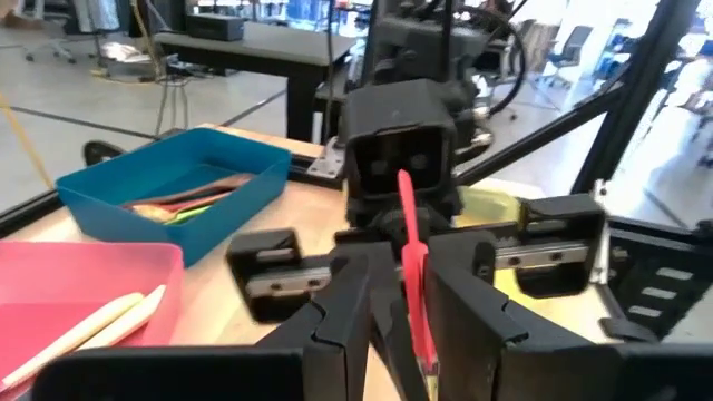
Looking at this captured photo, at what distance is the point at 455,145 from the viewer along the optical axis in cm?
16.7

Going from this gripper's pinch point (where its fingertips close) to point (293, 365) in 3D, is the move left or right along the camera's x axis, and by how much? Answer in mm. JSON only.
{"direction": "left", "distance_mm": 17}

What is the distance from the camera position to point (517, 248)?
7.05 inches

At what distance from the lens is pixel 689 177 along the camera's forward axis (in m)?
3.189

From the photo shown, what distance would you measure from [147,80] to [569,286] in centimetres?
463.3

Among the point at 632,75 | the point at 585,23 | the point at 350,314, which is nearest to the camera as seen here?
the point at 350,314

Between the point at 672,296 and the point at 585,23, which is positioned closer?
the point at 672,296

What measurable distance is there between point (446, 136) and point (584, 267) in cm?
9.9

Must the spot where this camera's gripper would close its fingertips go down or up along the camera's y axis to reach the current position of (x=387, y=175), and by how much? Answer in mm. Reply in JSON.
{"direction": "up", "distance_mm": 33}

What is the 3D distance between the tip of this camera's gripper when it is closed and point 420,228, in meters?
0.067

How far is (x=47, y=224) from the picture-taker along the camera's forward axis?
452 millimetres

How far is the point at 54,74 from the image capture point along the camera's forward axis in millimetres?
3790

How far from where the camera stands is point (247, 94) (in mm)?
3888

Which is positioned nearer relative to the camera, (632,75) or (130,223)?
(130,223)

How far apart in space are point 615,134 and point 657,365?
0.573m

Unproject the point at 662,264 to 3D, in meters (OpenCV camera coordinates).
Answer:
(0.479, 0.096, 0.564)

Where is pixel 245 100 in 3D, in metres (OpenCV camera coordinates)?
(-1.154, -1.047, 3.650)

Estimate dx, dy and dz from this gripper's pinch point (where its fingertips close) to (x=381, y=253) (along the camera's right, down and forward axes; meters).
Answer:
(0.000, 0.003, 0.053)

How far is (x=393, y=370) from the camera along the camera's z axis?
13.2 centimetres

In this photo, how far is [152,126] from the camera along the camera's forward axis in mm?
2926

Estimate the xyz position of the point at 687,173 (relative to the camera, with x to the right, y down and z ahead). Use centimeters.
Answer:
(303.2, -28.4, 329.3)

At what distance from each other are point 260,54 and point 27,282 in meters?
0.729

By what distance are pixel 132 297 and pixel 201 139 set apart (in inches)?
13.52

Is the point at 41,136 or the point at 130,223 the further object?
the point at 41,136

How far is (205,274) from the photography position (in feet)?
1.353

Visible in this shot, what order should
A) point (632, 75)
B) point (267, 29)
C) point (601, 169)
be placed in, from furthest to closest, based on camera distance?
point (267, 29)
point (601, 169)
point (632, 75)

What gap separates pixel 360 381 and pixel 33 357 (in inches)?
14.42
